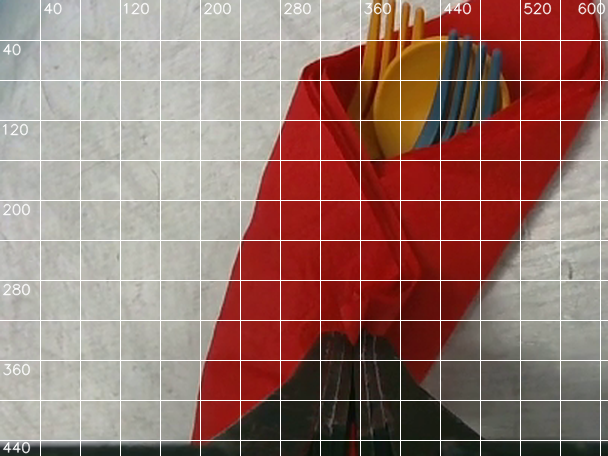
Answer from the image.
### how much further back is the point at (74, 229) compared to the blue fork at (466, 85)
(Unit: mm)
131 mm

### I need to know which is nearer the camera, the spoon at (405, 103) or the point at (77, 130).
the spoon at (405, 103)

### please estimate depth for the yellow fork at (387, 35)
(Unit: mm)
179 mm

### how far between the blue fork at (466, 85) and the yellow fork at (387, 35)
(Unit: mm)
32 mm

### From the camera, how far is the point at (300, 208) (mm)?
176 mm

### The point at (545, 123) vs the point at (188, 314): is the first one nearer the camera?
yes

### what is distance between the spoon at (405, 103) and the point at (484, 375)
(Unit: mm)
83 mm

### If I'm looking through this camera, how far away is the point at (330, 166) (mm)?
172 mm

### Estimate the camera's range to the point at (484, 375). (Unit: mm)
166 mm

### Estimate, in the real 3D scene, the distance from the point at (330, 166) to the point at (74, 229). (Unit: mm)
171 mm

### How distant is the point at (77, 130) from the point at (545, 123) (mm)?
225 mm

